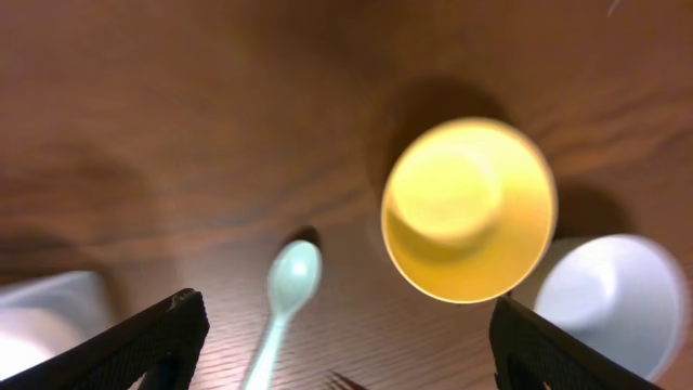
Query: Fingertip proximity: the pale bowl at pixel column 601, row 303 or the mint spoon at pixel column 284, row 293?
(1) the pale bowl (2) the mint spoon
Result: (2) the mint spoon
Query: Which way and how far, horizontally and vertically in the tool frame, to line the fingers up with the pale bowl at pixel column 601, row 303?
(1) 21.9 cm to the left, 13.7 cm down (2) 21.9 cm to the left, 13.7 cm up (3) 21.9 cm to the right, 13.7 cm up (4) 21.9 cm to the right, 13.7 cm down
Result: (4) 21.9 cm to the right, 13.7 cm down
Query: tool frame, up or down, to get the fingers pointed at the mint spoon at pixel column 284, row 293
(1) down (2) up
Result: (1) down
